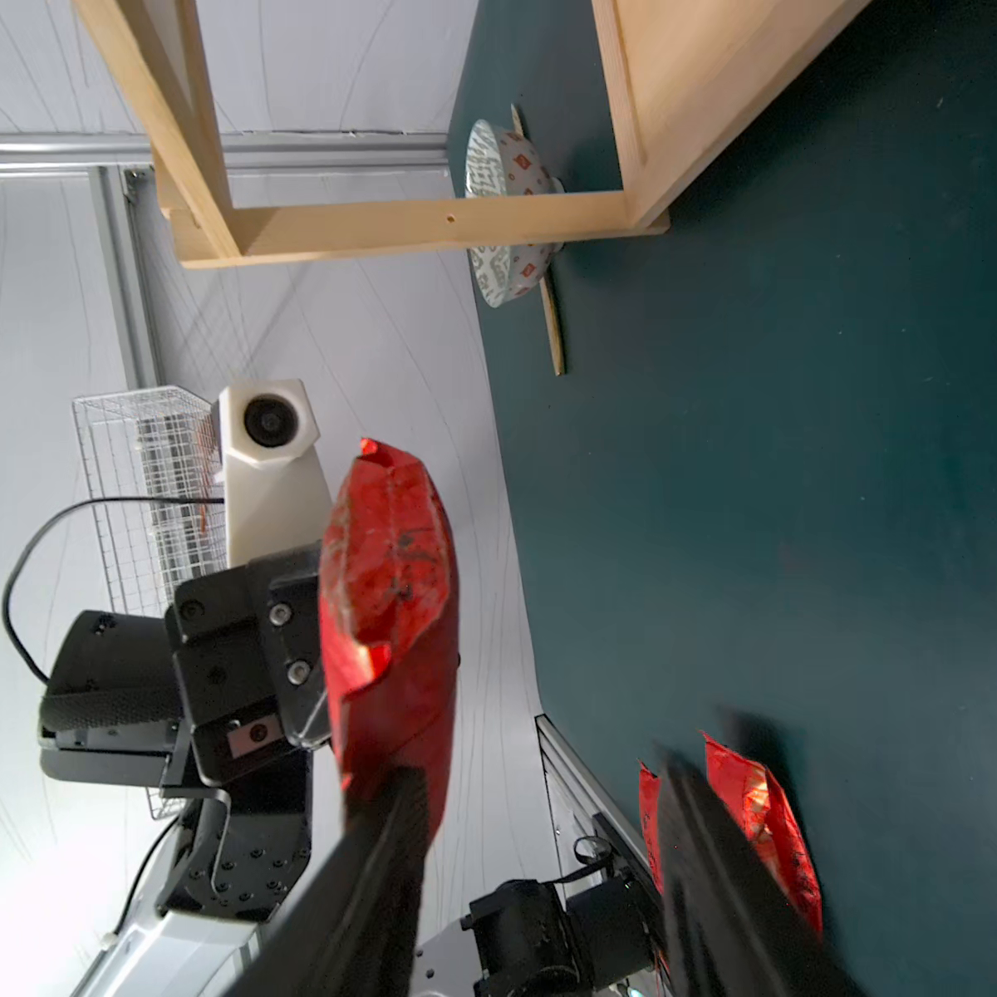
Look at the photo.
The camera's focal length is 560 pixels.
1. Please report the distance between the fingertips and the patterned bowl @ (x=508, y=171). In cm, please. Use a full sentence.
From the fingertips, the distance to the patterned bowl @ (x=508, y=171) comes to 34.9 cm.
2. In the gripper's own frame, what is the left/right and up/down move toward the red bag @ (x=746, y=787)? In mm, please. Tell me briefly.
Shift 107 mm right and 160 mm down.
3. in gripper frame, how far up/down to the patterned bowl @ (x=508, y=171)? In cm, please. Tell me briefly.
Move 9.6 cm up.
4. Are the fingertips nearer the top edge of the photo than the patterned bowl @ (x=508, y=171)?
No.
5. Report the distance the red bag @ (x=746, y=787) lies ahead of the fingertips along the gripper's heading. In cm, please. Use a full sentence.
Projected onto the approach axis, the distance from the fingertips to the red bag @ (x=746, y=787) comes to 12.3 cm.
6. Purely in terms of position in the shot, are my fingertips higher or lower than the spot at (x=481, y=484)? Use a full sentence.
The fingertips are lower in the shot.
